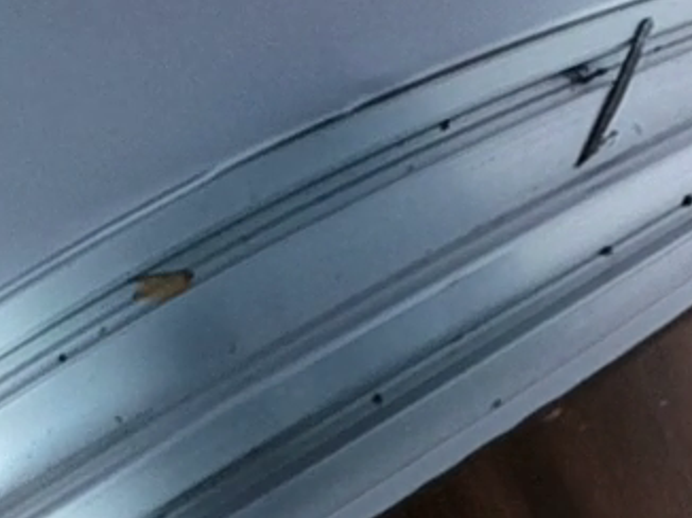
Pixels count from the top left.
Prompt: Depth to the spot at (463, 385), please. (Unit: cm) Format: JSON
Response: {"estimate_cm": 11.7}

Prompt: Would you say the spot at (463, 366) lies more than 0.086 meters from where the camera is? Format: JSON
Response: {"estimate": true}

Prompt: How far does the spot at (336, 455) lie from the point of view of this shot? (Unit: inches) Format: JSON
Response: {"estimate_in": 4.4}

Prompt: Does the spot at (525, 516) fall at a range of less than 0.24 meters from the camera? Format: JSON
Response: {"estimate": true}

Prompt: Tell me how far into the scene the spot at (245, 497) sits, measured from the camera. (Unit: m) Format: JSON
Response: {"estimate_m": 0.107}

